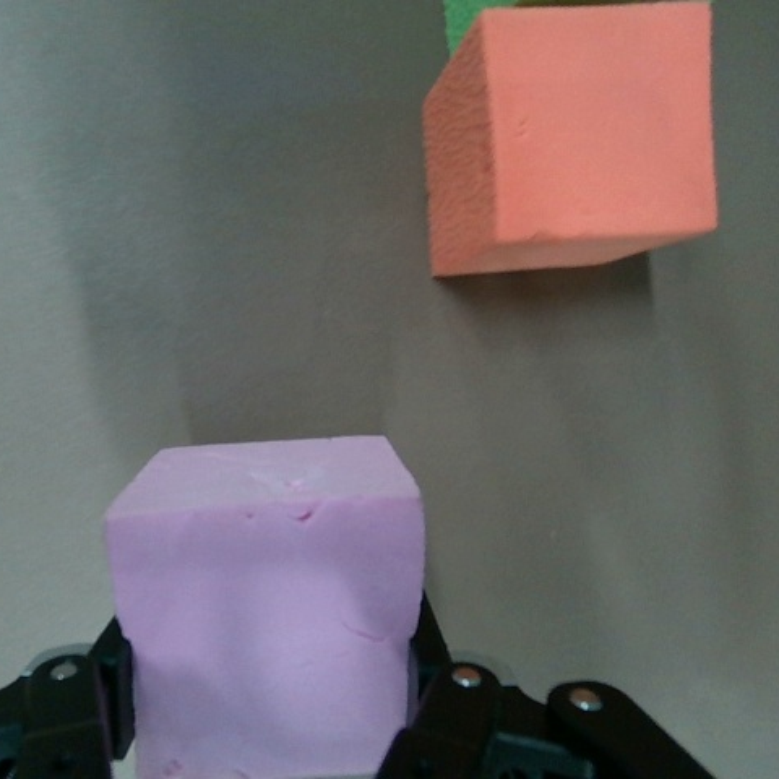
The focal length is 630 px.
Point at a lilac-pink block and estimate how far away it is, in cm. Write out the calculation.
Position in the image: (266, 560)
Edge pixels: (119, 619), (419, 601)
Apparent span = √((419 - 119)² + (619 - 601)²) = 301 px
Actual span ≈ 5.9 cm
Depth = focal length · actual span / apparent span = 630 · 5.9 / 301 = 12.3 cm
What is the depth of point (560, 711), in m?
0.103
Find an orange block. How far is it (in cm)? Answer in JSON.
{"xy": [568, 114], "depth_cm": 16.0}
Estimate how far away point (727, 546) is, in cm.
23.6
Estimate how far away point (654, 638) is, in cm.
23.5
